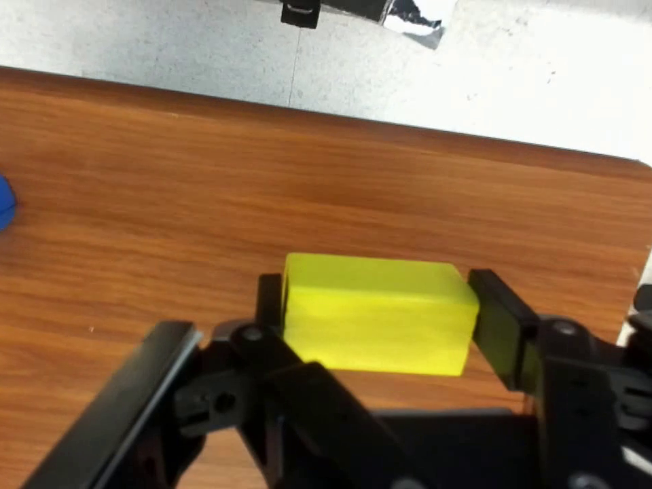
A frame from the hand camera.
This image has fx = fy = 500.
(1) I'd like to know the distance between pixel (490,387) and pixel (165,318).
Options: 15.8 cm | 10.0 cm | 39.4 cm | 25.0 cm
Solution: 15.8 cm
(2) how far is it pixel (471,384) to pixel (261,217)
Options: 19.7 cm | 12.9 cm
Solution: 12.9 cm
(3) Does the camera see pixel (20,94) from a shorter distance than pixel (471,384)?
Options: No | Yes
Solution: Yes
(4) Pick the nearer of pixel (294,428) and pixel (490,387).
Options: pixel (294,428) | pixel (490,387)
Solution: pixel (294,428)
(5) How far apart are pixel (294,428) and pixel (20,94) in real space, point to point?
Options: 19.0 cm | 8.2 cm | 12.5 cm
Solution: 19.0 cm
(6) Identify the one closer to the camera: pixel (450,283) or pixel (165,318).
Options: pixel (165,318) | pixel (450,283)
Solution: pixel (450,283)
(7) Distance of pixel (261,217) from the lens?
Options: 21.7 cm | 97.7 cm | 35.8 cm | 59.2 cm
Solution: 21.7 cm
